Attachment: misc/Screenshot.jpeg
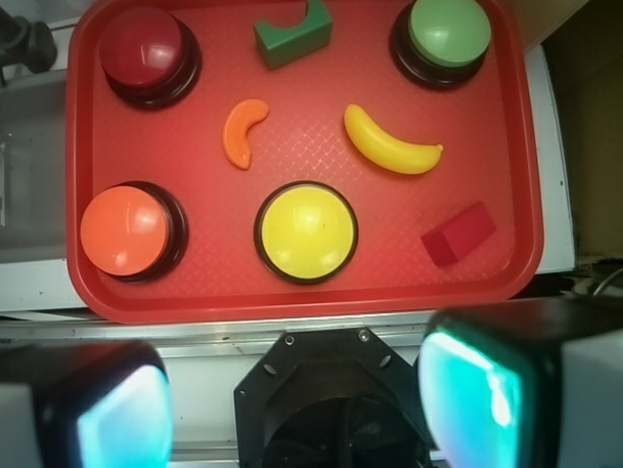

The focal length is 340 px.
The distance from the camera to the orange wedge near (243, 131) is 300 millimetres.
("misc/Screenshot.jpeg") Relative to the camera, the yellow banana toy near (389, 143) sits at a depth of 291 millimetres.
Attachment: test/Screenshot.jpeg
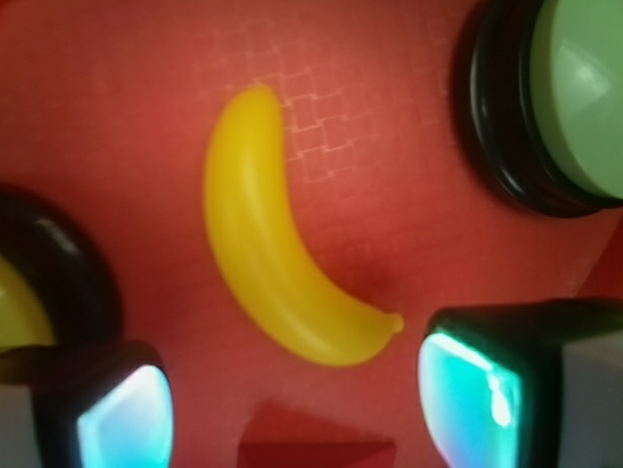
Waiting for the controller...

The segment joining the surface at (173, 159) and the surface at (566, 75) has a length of 119 millimetres.
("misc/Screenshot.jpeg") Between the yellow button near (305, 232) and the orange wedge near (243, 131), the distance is 109 millimetres.
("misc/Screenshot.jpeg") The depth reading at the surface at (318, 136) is 308 millimetres.
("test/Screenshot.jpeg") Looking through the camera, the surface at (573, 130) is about 94 millimetres away.
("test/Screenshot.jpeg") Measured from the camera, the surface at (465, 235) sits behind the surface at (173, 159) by 22 millimetres.
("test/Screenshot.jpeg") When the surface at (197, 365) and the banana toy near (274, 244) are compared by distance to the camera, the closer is the banana toy near (274, 244).
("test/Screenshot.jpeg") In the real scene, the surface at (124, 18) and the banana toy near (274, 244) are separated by 84 millimetres, point to point.
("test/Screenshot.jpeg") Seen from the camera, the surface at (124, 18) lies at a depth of 97 millimetres.
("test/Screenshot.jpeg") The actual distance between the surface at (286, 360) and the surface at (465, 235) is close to 82 millimetres.
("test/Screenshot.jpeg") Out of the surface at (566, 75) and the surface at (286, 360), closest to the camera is the surface at (566, 75).
